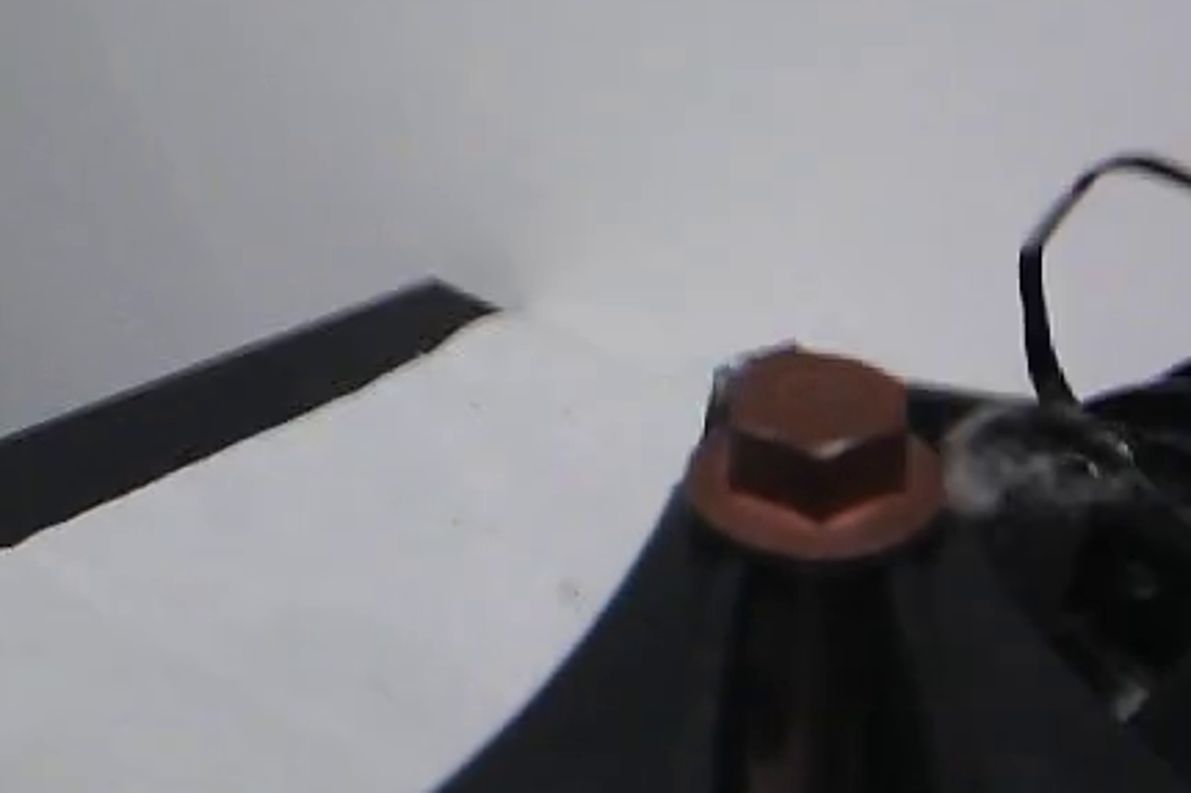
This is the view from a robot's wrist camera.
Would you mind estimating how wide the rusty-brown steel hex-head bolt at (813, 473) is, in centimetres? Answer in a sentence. Width-wise, the rusty-brown steel hex-head bolt at (813, 473) comes in at 2.0 centimetres.
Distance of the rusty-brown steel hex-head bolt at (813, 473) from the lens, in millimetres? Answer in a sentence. The camera sees the rusty-brown steel hex-head bolt at (813, 473) at a depth of 102 millimetres.
